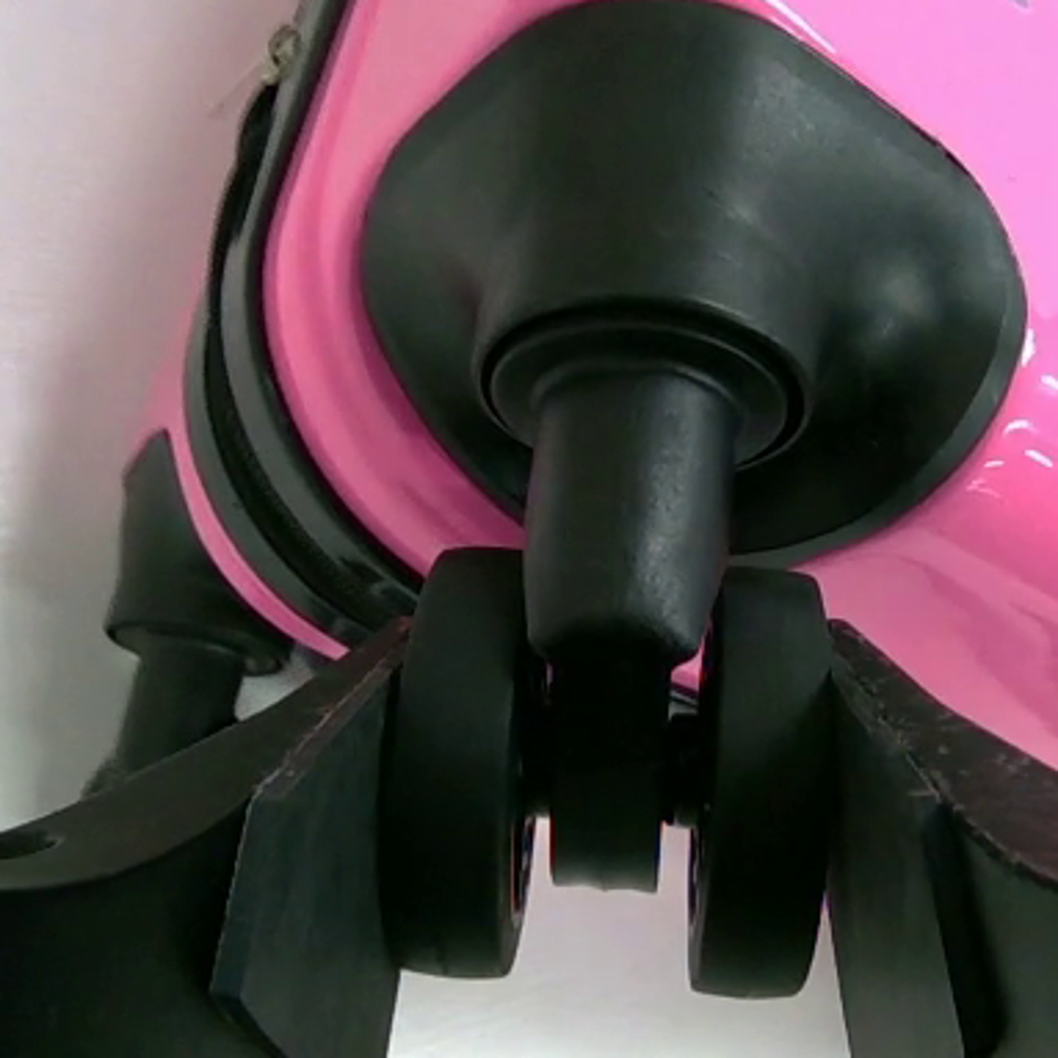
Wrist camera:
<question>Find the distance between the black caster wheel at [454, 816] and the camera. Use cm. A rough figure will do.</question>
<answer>Maybe 11cm.</answer>
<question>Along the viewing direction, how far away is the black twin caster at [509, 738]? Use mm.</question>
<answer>Maybe 113mm.</answer>
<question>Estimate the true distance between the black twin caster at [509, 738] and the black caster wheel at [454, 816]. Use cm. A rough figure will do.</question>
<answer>Estimated: 1cm.</answer>
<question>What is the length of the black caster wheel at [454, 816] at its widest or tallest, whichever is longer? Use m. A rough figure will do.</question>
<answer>Approximately 0.05m.</answer>
